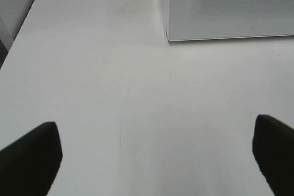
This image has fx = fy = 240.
Which way is the microwave at pixel column 238, row 7, left or right of the gripper jaws? Return JSON.
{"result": "right"}
Looking down the gripper's axis, how far ahead of the tips is the microwave at pixel column 238, row 7, in m? Return JSON.
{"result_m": 0.390}
